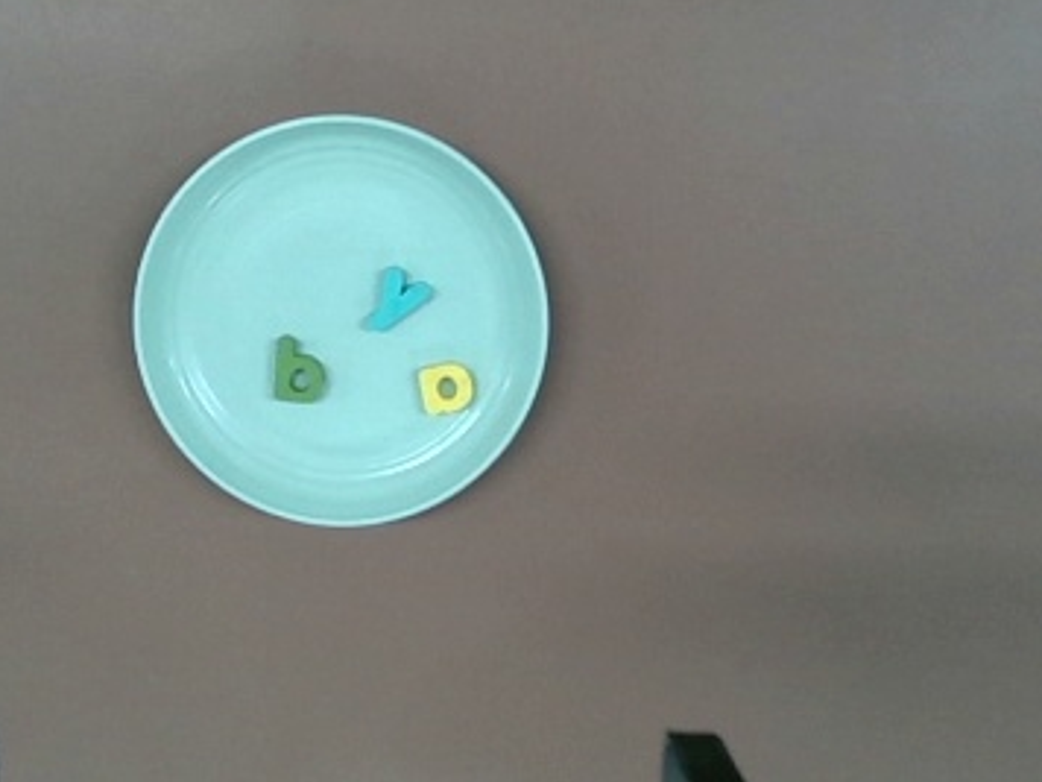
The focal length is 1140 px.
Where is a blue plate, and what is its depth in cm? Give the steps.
Position in the image: (338, 294)
Endpoints: (136, 322), (545, 322)
Apparent size = 545 − 136 = 409 px
True size ≈ 19.7 cm
Distance = focal length × true size ÷ apparent size = 1140 × 19.7 ÷ 409 = 54.9 cm
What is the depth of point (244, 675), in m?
0.602
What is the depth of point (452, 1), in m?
0.538
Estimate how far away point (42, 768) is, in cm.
61.7
